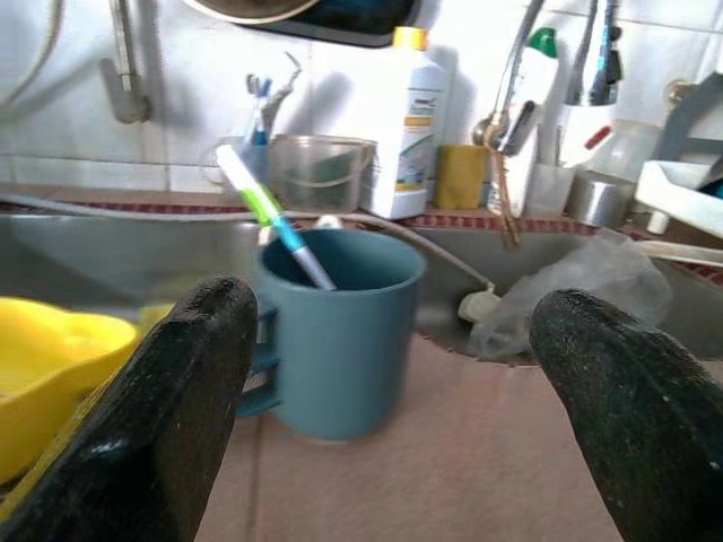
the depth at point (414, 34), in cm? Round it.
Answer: approximately 53 centimetres
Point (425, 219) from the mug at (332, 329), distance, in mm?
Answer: approximately 452 millimetres
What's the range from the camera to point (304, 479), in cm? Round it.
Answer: approximately 22 centimetres
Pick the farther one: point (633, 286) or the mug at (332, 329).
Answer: point (633, 286)
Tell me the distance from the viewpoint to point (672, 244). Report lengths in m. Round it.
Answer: approximately 0.58 metres
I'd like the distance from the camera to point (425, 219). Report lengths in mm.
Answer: approximately 631 millimetres
